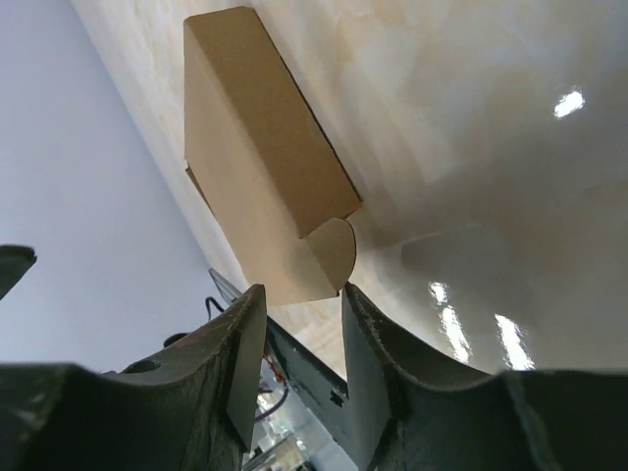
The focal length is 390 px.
(1) Which is closer to where the photo was taken from, the spot at pixel (478, 363) or the spot at pixel (240, 344)? Tell me briefly.
Solution: The spot at pixel (240, 344), by the look of it.
(2) i need the depth for the spot at pixel (457, 33)
I need it in millimeters. A rough figure will do. Tell me briefly.
Solution: Around 73mm.
(3) Out of the spot at pixel (507, 187) and the spot at pixel (197, 228), which is closer in? Answer in a sentence.
Solution: The nearer one is the spot at pixel (507, 187).
(4) i need the depth for the spot at pixel (108, 287)
I need it in millimeters. A rough figure will do. Answer in a sentence.
Solution: It's roughly 753mm from the lens.
(5) how far away is the spot at pixel (240, 344) from the spot at pixel (478, 363)
I need it in millimeters. A rough figure will do. Answer in a sentence.
Solution: It comes to 79mm.
